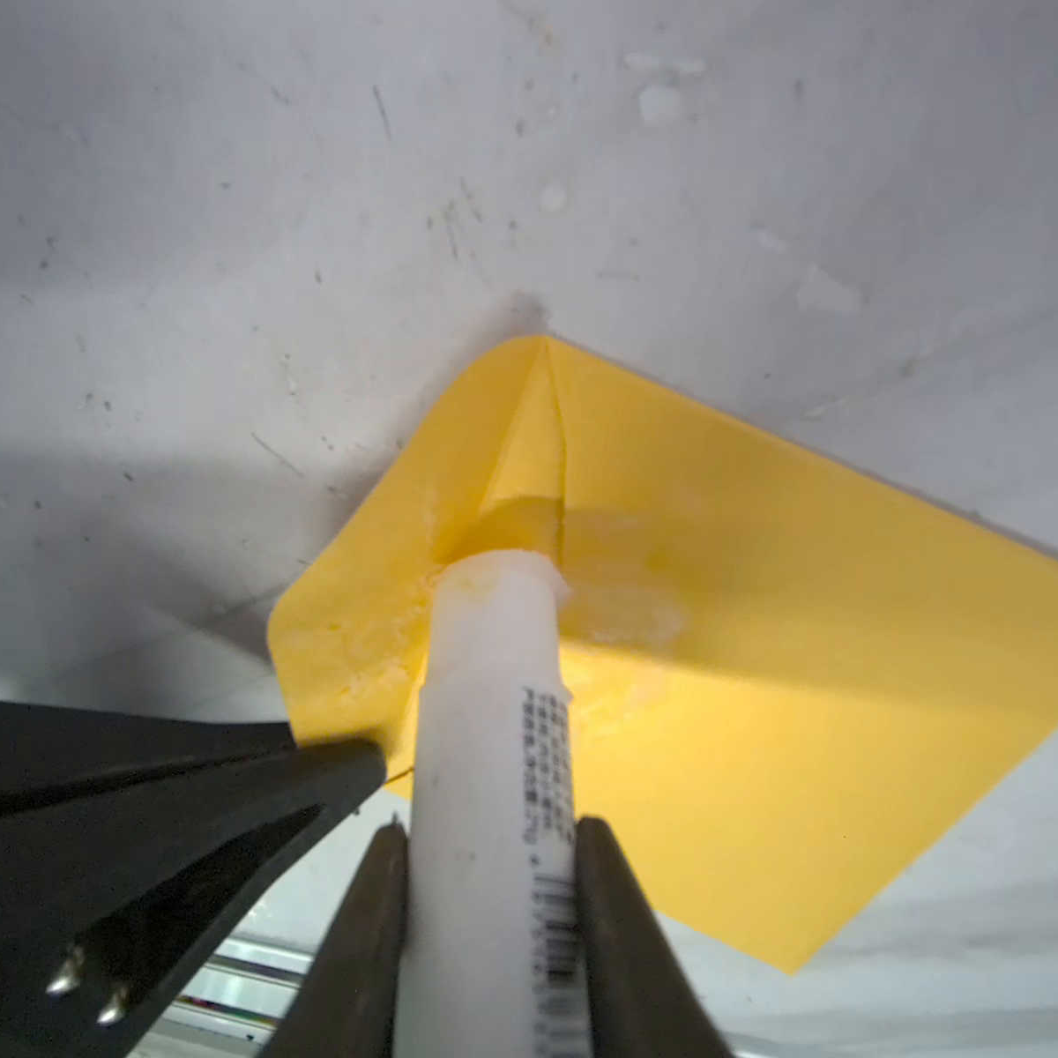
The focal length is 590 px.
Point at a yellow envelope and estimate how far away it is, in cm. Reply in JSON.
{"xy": [823, 651], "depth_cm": 11.3}
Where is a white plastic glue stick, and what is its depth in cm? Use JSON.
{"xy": [493, 975], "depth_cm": 6.8}
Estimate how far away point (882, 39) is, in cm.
7.7
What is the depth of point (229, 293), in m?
0.108
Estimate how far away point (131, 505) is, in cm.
13.2
